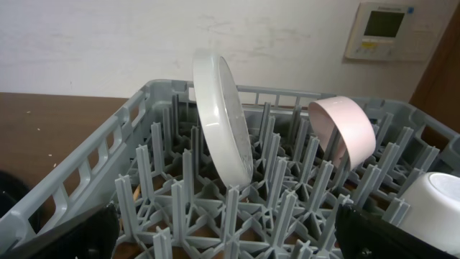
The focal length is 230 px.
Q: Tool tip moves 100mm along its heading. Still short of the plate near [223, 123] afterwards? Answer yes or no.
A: yes
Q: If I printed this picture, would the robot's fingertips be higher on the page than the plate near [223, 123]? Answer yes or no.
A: no
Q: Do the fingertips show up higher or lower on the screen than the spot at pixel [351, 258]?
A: higher
